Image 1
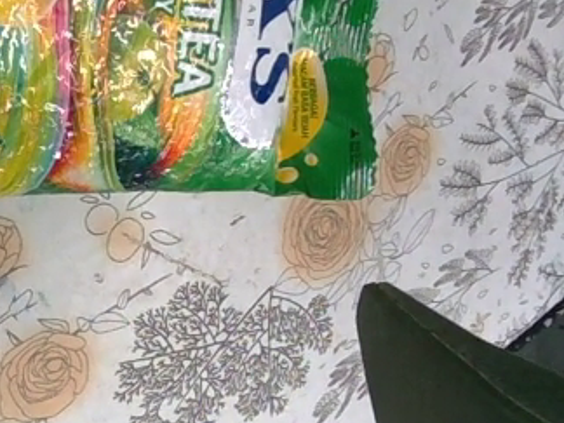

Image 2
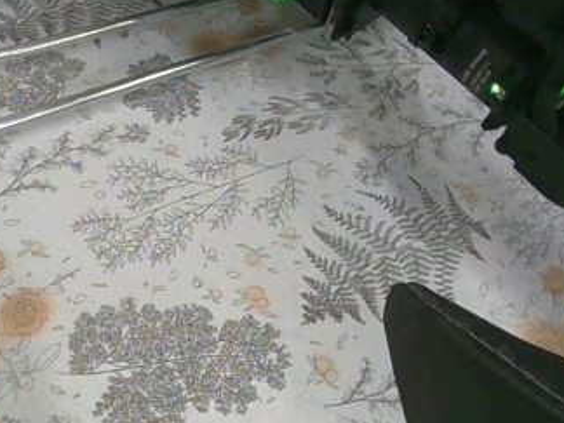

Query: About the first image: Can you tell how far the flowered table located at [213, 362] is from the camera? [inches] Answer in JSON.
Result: {"answer_in": 9.3}
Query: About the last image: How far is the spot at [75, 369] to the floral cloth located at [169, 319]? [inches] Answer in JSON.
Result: {"answer_in": 2.5}
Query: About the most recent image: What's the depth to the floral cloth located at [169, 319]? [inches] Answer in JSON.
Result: {"answer_in": 17.7}
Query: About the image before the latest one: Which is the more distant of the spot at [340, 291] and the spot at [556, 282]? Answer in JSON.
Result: {"answer": "spot at [556, 282]"}
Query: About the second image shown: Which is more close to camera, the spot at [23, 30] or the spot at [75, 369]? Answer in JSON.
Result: {"answer": "spot at [75, 369]"}
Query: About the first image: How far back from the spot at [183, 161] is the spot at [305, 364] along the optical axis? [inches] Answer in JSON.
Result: {"answer_in": 3.2}
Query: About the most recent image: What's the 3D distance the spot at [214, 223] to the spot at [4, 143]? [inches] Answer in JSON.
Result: {"answer_in": 5.9}
